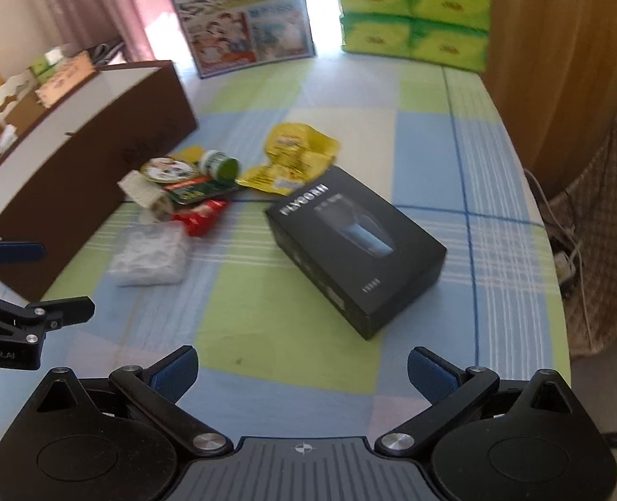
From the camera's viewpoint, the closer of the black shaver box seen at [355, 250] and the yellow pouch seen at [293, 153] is the black shaver box.
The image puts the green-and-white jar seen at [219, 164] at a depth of 0.313 metres.
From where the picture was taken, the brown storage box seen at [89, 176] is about 0.313 metres away.
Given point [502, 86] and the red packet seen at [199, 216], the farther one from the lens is point [502, 86].
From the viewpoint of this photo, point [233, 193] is 0.342 metres away.
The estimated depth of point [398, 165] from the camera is 0.333 metres.
